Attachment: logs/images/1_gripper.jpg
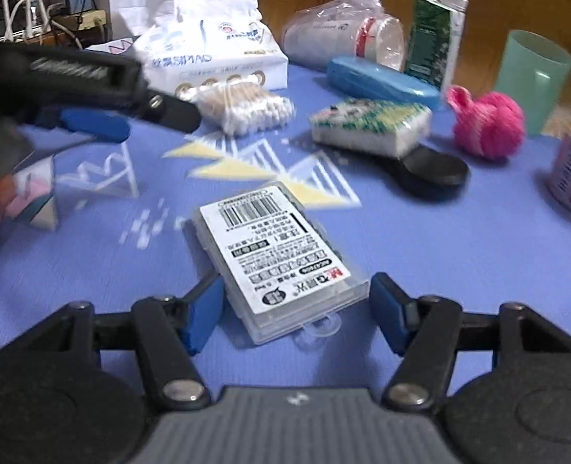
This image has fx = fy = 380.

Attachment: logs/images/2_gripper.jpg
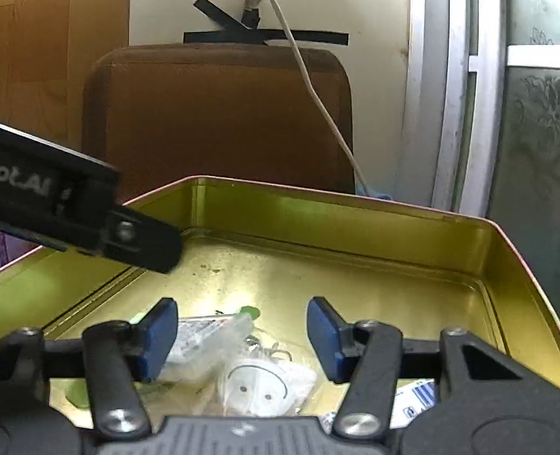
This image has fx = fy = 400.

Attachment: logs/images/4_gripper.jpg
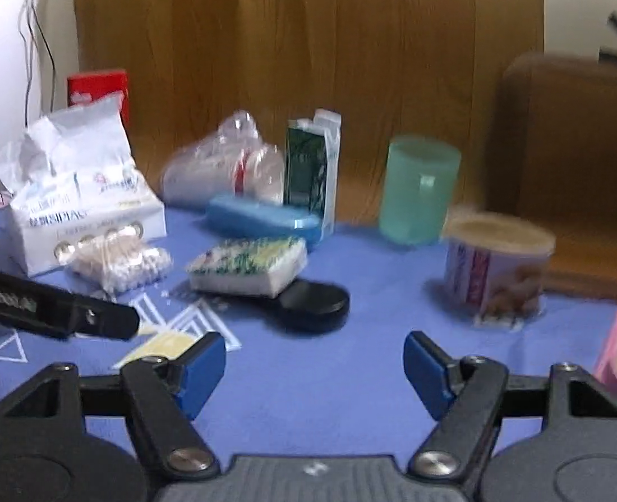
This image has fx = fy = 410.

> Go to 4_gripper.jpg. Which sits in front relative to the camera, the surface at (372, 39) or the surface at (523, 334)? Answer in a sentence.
It looks like the surface at (523, 334) is nearer.
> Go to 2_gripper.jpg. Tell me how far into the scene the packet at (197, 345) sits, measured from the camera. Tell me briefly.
About 187mm.
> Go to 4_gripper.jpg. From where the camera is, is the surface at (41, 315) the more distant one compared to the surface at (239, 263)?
no
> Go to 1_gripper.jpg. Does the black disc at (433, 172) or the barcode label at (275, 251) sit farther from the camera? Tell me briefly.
The black disc, I'd say.
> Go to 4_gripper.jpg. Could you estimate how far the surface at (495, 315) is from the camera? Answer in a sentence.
I'd estimate 275mm.
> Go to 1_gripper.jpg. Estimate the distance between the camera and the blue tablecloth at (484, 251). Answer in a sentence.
It's 188mm away.
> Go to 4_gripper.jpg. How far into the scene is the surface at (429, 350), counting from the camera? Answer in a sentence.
The depth is 113mm.
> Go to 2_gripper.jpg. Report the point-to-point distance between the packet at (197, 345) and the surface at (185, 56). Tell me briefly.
Approximately 413mm.
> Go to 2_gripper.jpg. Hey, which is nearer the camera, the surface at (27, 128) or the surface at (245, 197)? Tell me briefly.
The surface at (245, 197), by the look of it.
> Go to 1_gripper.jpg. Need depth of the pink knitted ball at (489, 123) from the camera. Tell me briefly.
Maybe 256mm.
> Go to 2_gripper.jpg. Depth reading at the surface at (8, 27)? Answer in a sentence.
The depth is 422mm.
